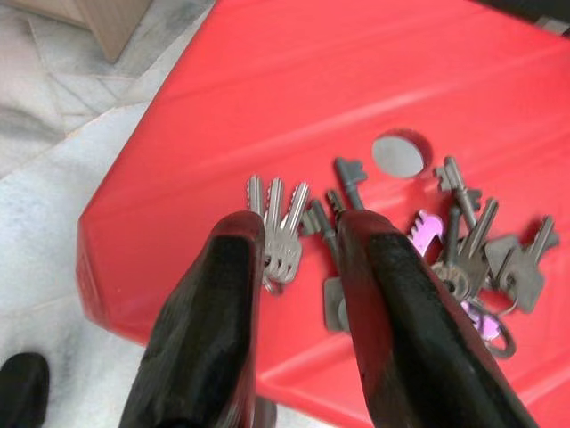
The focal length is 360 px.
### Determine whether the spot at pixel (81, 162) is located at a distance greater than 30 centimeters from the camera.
Yes.

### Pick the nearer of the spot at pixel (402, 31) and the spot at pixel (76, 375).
spot at pixel (402, 31)

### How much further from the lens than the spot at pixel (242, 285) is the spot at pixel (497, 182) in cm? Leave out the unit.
11.7

